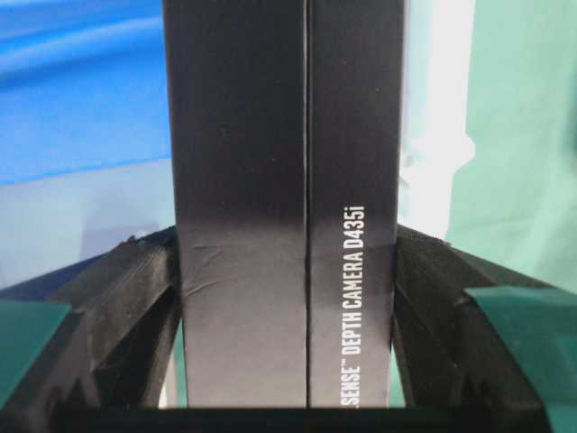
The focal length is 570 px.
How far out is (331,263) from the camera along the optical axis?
135 mm

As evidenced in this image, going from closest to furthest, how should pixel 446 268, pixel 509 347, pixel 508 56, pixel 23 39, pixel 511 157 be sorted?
pixel 509 347 → pixel 446 268 → pixel 23 39 → pixel 508 56 → pixel 511 157

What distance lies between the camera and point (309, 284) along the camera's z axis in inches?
5.36

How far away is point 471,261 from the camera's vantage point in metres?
0.12

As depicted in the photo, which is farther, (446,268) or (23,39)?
(23,39)

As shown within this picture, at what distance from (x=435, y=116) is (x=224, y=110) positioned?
17.0cm

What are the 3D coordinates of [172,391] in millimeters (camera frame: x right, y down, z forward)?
(-72, 121, 386)

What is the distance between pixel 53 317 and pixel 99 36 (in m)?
0.27

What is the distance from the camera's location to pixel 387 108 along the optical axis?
0.13 m

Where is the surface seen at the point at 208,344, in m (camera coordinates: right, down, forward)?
(-0.017, 0.032, 0.137)

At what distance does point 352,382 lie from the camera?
0.470 feet

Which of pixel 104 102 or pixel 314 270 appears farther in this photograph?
pixel 104 102

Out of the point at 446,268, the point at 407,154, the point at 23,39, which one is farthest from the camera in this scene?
the point at 23,39

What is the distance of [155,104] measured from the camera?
0.35 metres

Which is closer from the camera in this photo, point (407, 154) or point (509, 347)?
point (509, 347)

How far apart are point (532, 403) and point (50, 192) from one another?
36.6 cm

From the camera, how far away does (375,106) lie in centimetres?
12.6

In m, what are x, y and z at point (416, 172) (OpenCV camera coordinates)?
(0.069, -0.019, 0.285)

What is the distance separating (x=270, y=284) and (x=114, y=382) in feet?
0.13

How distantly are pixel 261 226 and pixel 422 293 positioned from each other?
0.126ft

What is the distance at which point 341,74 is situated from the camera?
12.4 cm

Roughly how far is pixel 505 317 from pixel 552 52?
42.1 centimetres

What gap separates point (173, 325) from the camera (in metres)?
0.15
